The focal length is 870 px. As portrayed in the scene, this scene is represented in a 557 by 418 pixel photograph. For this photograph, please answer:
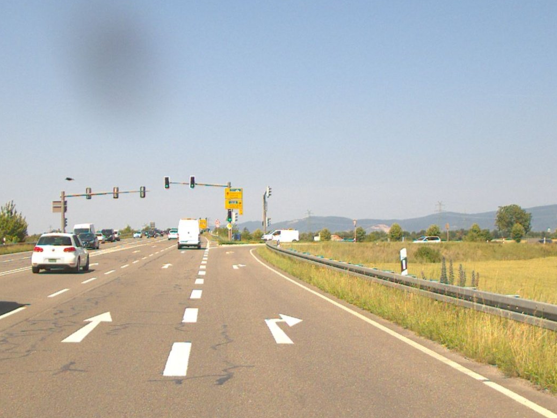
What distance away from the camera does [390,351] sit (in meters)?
11.9

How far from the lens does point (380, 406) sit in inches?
312

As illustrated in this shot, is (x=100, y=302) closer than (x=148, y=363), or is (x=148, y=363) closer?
(x=148, y=363)

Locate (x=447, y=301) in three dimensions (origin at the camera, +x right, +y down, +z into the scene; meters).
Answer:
(2.92, 1.52, 14.97)

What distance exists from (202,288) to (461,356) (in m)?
14.5

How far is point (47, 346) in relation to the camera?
1184 centimetres

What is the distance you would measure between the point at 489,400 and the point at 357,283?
12.1 m

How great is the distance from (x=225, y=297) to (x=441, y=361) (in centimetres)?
1115

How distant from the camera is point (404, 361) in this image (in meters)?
10.9

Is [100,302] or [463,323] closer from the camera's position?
[463,323]

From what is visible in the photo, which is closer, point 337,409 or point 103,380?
point 337,409

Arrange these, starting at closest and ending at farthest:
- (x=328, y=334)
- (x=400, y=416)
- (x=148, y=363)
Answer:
(x=400, y=416)
(x=148, y=363)
(x=328, y=334)

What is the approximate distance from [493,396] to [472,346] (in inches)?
124

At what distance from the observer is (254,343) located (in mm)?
12642

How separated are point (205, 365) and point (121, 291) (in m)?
13.2

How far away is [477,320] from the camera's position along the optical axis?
486 inches

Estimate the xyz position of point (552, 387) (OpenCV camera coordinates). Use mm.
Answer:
(2848, 1765, 8962)

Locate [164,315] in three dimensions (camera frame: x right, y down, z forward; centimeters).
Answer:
(-224, 197, 1684)

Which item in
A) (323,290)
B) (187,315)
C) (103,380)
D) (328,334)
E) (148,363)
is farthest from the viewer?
(323,290)

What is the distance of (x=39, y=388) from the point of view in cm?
871

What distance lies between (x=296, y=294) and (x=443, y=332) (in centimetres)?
1050

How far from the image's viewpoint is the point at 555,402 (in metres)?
8.32

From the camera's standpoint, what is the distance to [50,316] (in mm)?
16219
